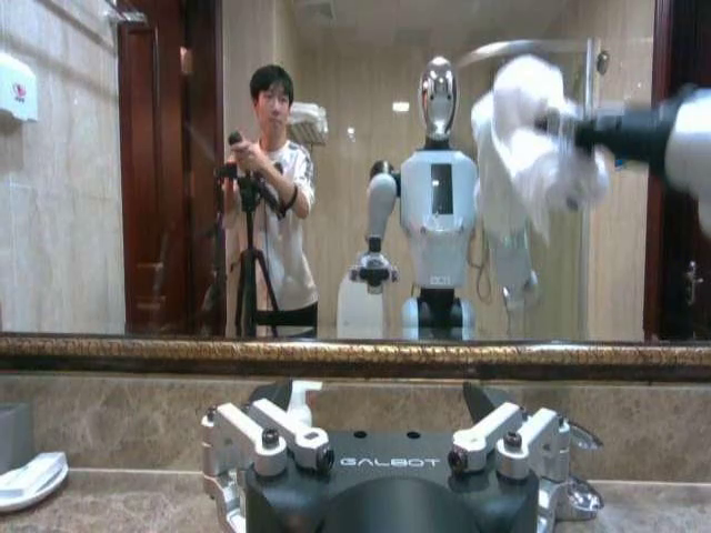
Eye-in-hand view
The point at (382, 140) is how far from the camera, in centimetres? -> 273.2 cm
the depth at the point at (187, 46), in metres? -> 1.840 m
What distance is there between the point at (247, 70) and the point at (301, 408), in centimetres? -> 181.1 cm
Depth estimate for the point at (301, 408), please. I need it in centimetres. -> 50.3 cm
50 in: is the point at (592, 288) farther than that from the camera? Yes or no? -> yes
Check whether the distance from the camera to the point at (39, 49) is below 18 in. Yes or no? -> no
